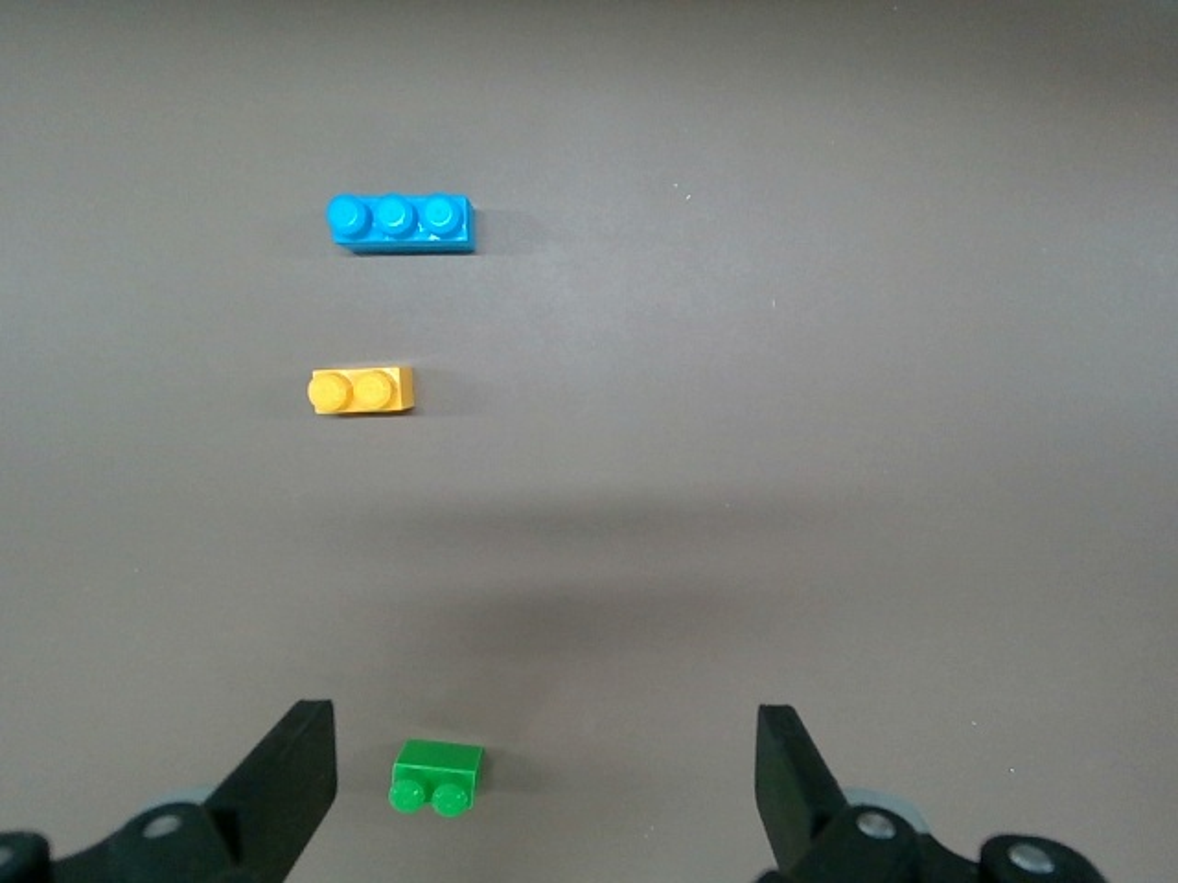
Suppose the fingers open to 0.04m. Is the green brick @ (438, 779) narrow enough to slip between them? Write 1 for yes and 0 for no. 0
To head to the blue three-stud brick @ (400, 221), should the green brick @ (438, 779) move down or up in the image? up
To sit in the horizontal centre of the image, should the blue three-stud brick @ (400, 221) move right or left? right
